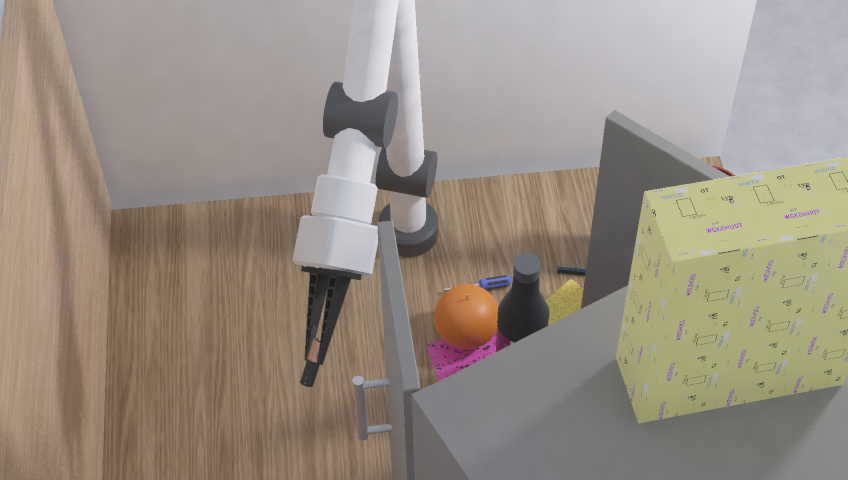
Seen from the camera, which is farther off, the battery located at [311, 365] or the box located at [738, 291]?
For the battery located at [311, 365] versus the box located at [738, 291], the deeper object is the battery.
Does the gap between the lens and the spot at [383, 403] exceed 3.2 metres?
No.
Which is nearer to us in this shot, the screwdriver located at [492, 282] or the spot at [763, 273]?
Between the screwdriver located at [492, 282] and the spot at [763, 273], the one closer to the camera is the spot at [763, 273].
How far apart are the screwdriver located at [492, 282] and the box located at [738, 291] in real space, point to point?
The direct distance between the screwdriver located at [492, 282] and the box located at [738, 291] works out to 0.85 metres.
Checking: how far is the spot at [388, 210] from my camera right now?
The distance from the camera to the spot at [388, 210] is 1.91 metres.
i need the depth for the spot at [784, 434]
The depth of the spot at [784, 434] is 1.13 metres.
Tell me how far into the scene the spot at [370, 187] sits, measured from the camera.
In camera coordinates, the spot at [370, 187] has a depth of 1.49 metres.
